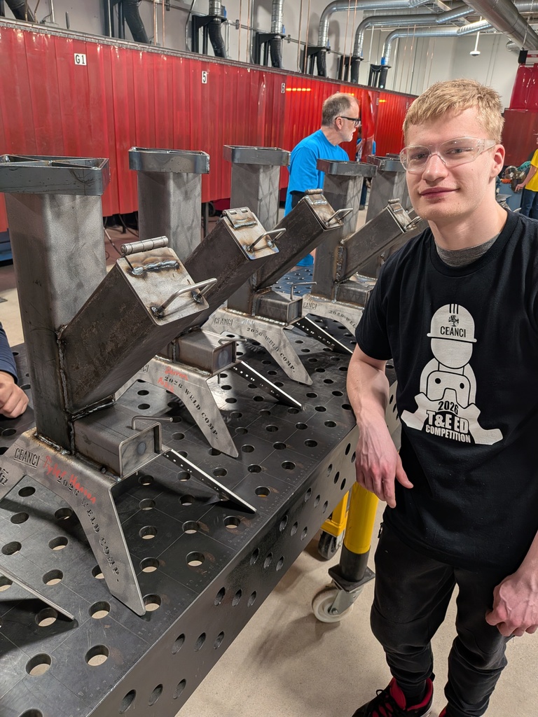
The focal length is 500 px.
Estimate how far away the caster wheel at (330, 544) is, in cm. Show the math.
Opposite edges: (324, 531), (324, 561)
True span: about 12.1 cm
Apparent span = 561 - 531 = 30 px
Depth = focal length * true span / apparent span = 500 * 12.1 / 30 = 201.7 cm
